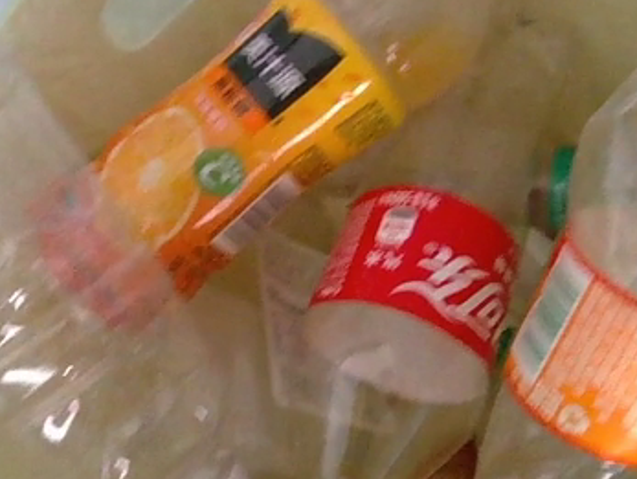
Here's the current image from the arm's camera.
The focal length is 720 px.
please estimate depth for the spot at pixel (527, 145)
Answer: 27.7 cm.
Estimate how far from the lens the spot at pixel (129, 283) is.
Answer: 19.1 cm.
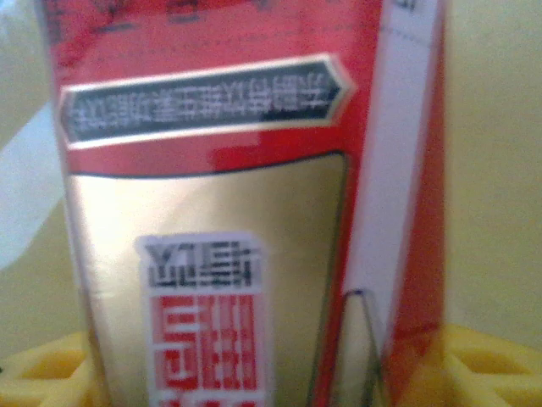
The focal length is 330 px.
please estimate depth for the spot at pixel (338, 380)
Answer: 6.0 cm.
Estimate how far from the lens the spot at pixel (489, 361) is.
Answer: 6.7 cm.
